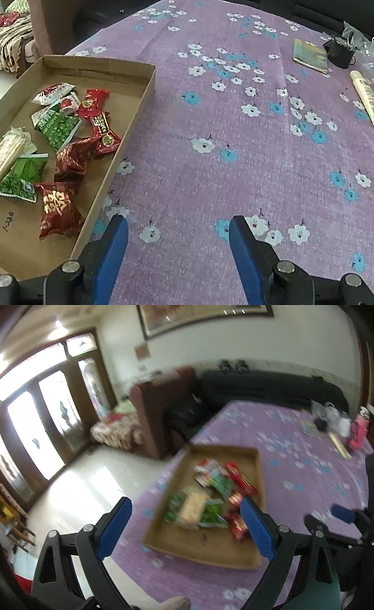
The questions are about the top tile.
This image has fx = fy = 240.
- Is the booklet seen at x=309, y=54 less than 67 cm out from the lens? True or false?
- True.
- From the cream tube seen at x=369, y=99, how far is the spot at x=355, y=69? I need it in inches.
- About 5.6 in.
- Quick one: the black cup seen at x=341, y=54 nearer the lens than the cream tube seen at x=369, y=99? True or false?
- False.
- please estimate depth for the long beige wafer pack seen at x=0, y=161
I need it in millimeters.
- About 201 mm.
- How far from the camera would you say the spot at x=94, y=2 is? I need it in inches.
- 46.4 in.
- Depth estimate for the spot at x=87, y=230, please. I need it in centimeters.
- It's 18.2 cm away.
